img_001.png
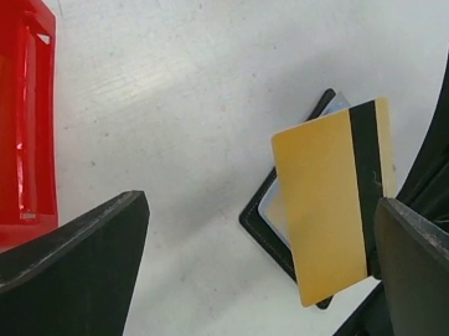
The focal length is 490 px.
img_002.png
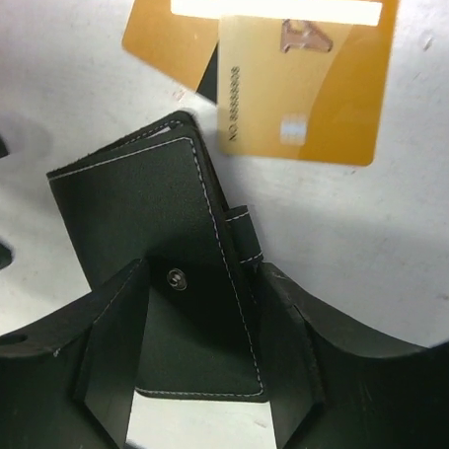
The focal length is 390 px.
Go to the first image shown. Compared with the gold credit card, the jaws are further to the left in the image.
